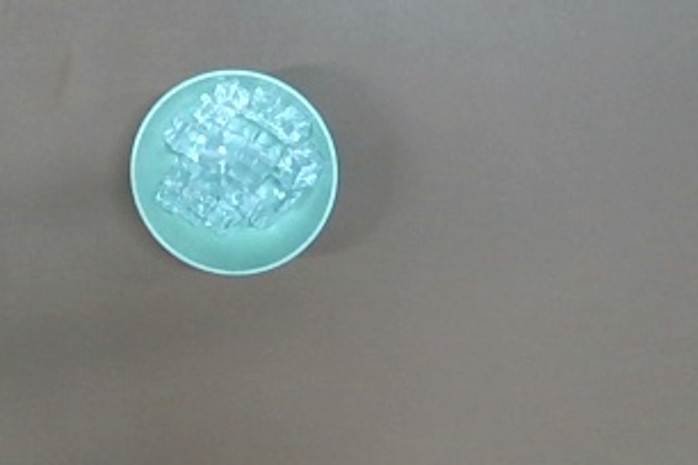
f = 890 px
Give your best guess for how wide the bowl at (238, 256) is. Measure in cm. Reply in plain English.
Side to side, the width of the bowl at (238, 256) is about 13.8 cm.

